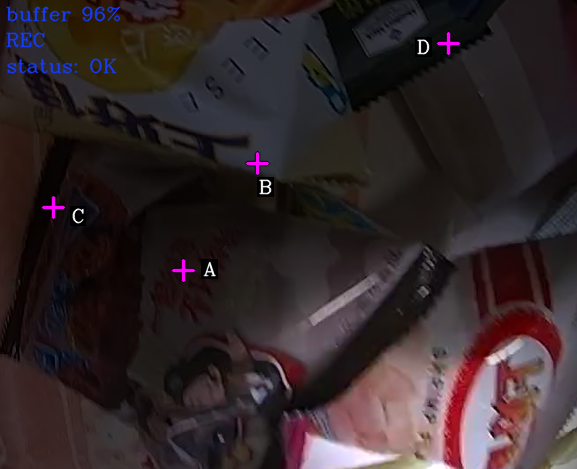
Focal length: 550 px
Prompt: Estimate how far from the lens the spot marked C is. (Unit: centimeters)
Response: 14.6 cm

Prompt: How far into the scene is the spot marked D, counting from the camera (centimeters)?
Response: 13.1 cm

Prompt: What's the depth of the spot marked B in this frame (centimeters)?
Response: 11.2 cm

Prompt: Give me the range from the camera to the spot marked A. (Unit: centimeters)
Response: 11.7 cm

